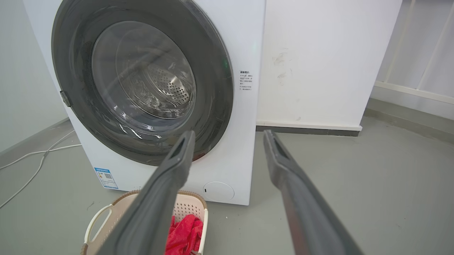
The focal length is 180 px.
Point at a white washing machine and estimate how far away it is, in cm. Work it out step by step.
Location: (153, 59)
Edges: (63, 102), (257, 102)
Size in pixels = 257 − 63 = 194 px
Real size ≈ 54.4 cm
Distance from the camera = focal length × real size ÷ size in pixels = 180 × 54.4 ÷ 194 = 50.5 cm
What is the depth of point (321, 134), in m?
1.11
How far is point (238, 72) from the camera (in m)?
0.42
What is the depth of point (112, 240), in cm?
5.4
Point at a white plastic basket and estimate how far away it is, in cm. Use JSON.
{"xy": [189, 202], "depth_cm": 57.1}
